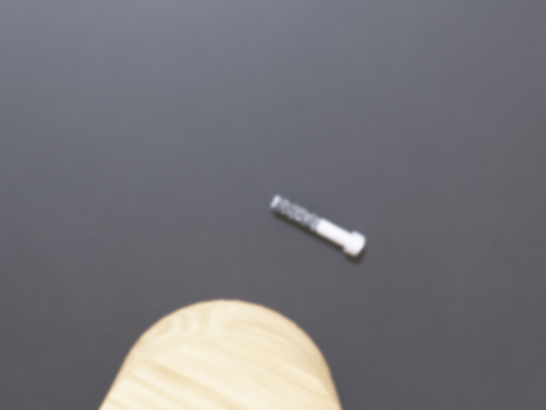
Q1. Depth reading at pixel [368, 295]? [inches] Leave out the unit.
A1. 6.2

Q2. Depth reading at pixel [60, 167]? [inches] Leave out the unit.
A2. 6.0

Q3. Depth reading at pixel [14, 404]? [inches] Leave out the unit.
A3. 6.2

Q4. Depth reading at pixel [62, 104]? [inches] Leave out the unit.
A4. 5.9

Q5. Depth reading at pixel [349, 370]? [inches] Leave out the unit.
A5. 6.3

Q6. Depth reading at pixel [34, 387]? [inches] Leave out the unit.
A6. 6.2

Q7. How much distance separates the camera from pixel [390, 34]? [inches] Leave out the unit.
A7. 6.0

